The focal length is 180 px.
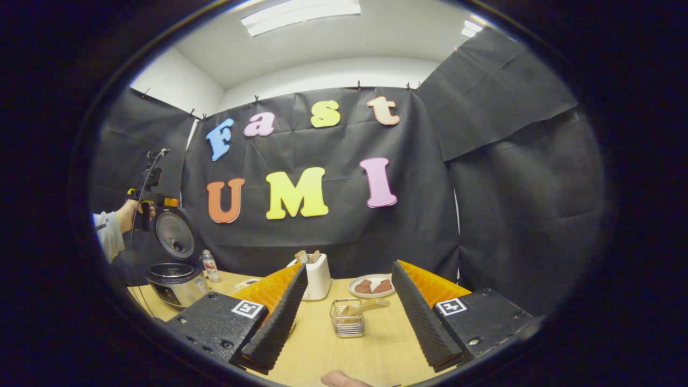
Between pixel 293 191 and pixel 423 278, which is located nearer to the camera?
pixel 423 278

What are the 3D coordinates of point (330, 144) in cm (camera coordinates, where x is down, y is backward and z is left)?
(-36.8, -101.9, 8.7)

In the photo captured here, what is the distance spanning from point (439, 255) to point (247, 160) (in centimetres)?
134.6

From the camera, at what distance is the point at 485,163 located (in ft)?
2.14

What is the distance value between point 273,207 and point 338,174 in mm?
425

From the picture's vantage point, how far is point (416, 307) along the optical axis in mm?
82

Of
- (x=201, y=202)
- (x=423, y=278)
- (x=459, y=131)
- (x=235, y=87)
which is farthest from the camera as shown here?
(x=235, y=87)

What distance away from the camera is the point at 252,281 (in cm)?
66.1

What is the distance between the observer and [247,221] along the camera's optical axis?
2.884ft

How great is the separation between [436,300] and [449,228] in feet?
3.19

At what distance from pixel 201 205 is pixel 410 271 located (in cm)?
127.3

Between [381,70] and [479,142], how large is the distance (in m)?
1.27

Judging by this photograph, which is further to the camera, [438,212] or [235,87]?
[235,87]

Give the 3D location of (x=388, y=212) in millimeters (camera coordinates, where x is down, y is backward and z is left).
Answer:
(92, -913, -237)

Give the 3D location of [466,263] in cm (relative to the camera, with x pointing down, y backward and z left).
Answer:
(44.1, -76.7, -71.4)

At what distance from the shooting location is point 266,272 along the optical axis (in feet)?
2.71

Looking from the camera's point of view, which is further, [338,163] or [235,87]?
[235,87]

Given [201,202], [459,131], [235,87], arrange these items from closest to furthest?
[459,131], [201,202], [235,87]

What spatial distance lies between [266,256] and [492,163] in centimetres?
131.0

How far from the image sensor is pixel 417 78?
1.24 metres

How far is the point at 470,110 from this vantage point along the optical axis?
669 mm

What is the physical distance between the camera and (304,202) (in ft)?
3.03

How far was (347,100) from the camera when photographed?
3.544 feet
